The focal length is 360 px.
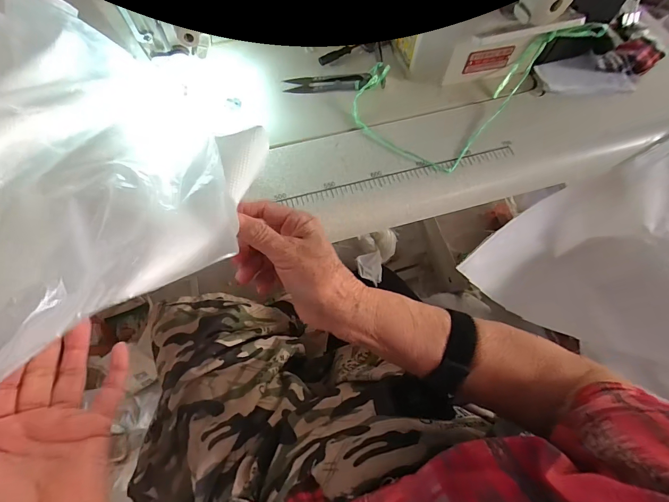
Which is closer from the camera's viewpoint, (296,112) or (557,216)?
(296,112)

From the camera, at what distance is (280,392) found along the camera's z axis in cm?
46.9

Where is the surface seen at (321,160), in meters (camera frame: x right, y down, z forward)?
(-0.014, -0.093, 0.368)

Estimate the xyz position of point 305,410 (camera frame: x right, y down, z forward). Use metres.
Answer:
(-0.033, 0.182, 0.410)

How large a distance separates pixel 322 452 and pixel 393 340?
0.484 feet

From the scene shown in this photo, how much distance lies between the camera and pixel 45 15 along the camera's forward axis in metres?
0.37

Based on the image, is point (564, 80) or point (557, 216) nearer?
point (564, 80)

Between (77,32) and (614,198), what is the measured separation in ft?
2.06

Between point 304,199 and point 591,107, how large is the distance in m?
0.34

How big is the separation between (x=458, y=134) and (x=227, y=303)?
0.40 meters

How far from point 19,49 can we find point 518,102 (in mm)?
515

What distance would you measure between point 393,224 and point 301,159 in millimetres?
117

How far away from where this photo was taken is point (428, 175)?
361mm

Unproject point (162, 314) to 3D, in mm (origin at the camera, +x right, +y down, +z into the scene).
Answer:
(-249, 91, 519)

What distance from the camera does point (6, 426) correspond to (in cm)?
22.1

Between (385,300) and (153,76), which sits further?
(153,76)

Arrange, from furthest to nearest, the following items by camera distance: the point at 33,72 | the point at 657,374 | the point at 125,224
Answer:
the point at 657,374, the point at 33,72, the point at 125,224

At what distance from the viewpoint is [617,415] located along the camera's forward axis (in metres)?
0.22

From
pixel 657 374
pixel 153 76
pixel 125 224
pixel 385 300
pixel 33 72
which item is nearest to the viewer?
pixel 125 224

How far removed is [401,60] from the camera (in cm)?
41.4

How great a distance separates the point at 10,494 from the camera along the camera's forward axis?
0.618ft

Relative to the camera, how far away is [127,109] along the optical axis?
1.133ft

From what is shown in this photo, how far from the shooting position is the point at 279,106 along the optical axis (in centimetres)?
40.0
